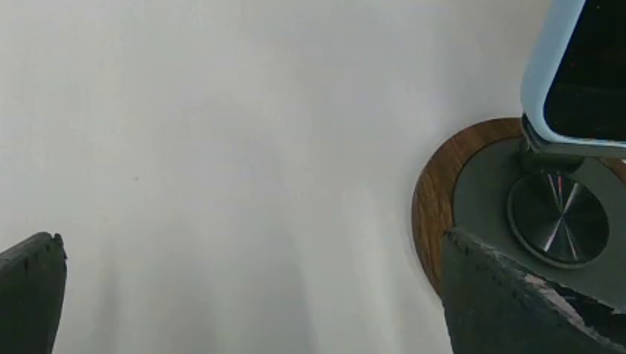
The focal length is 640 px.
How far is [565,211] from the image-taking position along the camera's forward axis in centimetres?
22.5

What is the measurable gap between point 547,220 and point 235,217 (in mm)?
105

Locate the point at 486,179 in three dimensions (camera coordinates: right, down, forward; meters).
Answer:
(0.060, 0.001, 0.231)

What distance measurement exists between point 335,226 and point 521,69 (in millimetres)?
111

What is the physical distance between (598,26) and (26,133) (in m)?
0.182

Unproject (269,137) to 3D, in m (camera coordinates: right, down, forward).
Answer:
(-0.016, -0.014, 0.236)

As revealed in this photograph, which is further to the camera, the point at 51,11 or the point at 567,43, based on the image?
the point at 51,11

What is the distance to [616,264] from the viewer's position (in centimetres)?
22.3

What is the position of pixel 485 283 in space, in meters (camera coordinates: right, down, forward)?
(0.032, 0.020, 0.122)

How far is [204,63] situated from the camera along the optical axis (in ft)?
0.813

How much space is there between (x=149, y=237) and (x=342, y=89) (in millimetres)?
95

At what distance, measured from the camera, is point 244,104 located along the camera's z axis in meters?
0.241

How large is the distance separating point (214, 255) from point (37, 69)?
10.1 cm

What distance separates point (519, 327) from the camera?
10.7 centimetres

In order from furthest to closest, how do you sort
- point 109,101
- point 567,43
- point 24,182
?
point 109,101 → point 24,182 → point 567,43

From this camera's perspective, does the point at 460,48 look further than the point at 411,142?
Yes

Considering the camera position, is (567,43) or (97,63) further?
(97,63)

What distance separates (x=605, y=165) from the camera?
0.243 m

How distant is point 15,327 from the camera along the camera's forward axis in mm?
113

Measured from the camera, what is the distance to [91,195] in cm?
21.3

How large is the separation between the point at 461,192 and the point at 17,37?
0.177 m

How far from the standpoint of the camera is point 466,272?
13.4 cm

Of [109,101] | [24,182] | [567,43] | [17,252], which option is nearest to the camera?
[17,252]
